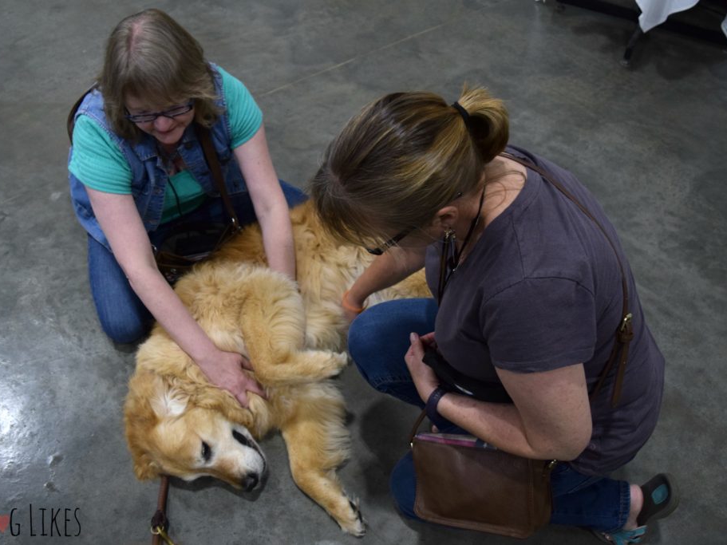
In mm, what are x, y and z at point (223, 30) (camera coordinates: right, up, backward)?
(-1097, 1898, -4402)

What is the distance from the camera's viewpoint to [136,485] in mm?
2331

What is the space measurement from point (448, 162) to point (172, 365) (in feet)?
5.22

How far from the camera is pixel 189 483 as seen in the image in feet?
7.64

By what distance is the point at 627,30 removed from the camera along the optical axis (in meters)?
4.23

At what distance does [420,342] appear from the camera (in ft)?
5.63

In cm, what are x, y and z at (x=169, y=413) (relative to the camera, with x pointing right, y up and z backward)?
(-75, -55, -217)

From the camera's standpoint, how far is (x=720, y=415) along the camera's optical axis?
239 cm

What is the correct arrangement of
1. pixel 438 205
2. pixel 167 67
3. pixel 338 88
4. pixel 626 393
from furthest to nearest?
pixel 338 88, pixel 167 67, pixel 626 393, pixel 438 205

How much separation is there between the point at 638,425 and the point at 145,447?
1.70 meters

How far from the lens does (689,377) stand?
2.50 meters

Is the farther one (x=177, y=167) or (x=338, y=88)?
(x=338, y=88)

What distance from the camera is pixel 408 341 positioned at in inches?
80.5

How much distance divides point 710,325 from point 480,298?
1967 mm

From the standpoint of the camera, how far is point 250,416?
91.4 inches

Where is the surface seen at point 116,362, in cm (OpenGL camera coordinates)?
(-120, -44, -270)

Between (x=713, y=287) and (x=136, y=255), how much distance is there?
2.65m

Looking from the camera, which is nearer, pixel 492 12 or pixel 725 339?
pixel 725 339

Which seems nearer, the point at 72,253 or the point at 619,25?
the point at 72,253

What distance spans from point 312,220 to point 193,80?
0.96 meters

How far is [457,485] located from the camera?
1.65 m

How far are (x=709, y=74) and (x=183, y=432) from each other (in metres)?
3.95

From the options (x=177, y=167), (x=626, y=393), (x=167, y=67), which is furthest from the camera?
(x=177, y=167)
